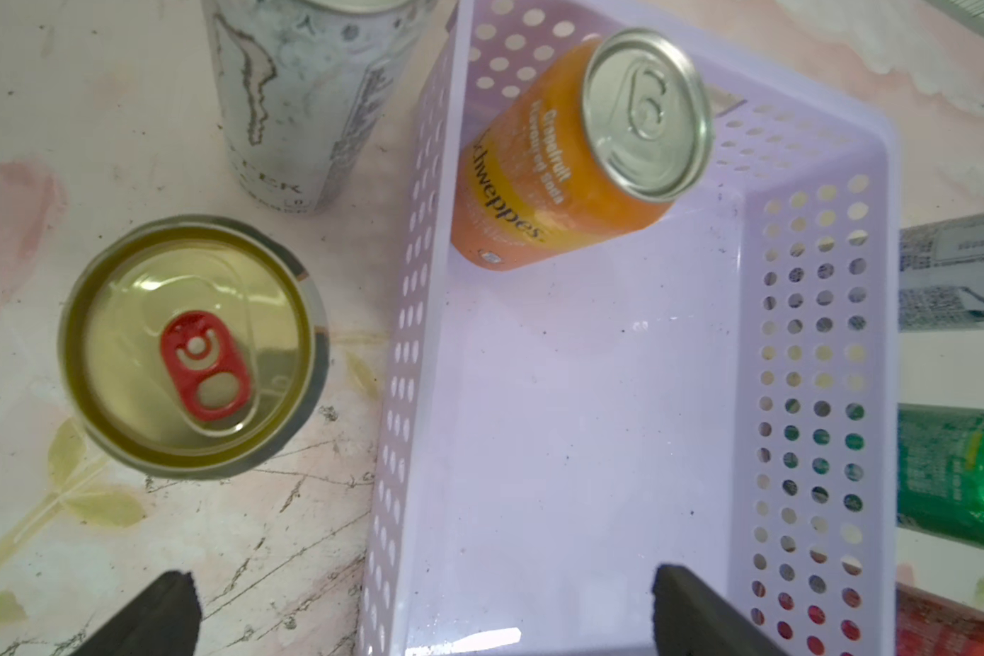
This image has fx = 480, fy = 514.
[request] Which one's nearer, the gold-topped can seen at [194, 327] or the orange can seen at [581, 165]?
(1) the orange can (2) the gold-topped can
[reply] 2
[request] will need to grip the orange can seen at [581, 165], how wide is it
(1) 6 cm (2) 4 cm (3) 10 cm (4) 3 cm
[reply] 1
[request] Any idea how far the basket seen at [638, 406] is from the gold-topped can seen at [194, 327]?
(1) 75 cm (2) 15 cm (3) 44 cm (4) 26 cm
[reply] 4
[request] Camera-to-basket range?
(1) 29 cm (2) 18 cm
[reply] 1
